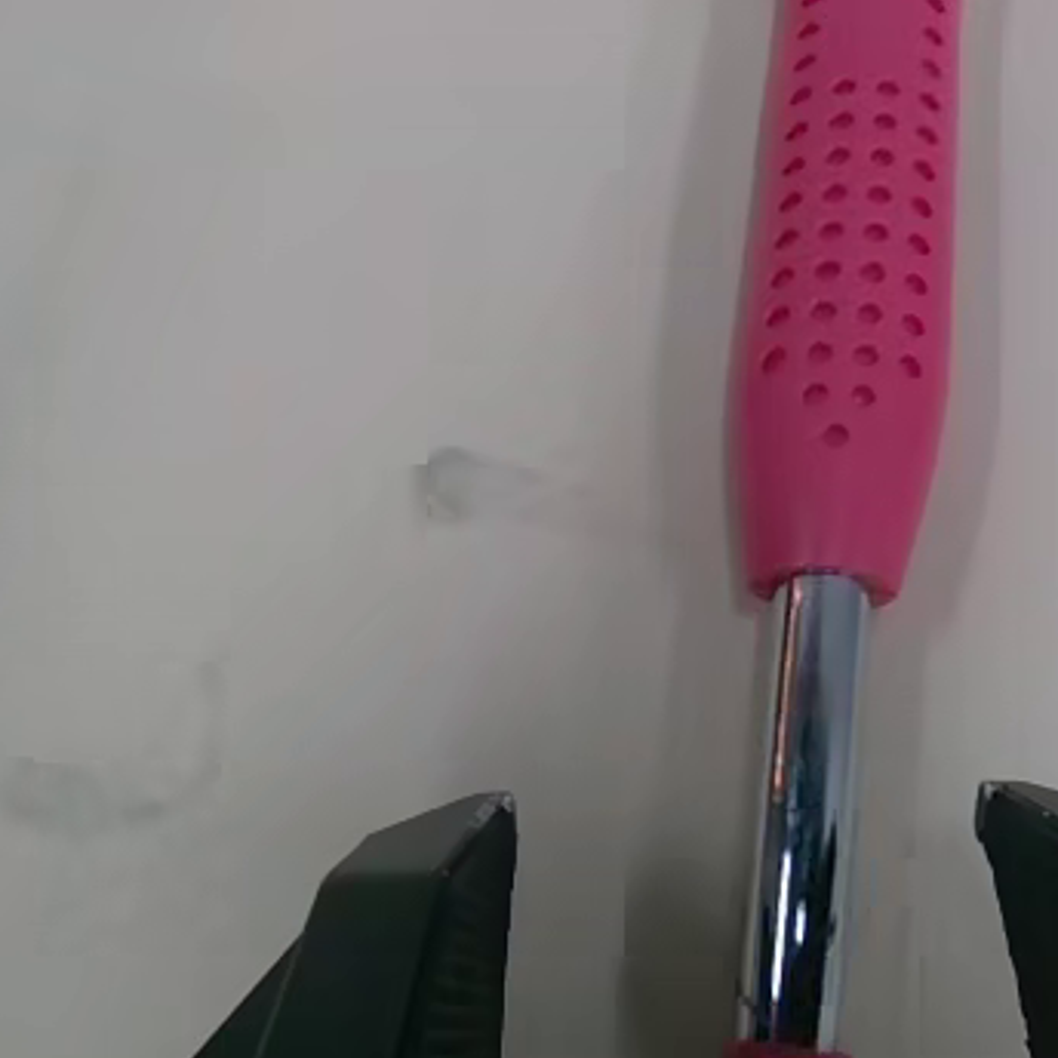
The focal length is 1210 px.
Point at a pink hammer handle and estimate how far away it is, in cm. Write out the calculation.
Location: (847, 327)
Edge pixels: (748, 282), (947, 288)
Size in the image = sqrt((947 - 748)^2 + (288 - 282)^2) = 199 px
Physical size ≈ 2.1 cm
Depth = focal length * physical size / size in the image = 1210 * 2.1 / 199 = 12.8 cm
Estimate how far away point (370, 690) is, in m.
0.134
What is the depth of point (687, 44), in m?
0.164
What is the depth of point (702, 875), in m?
0.125
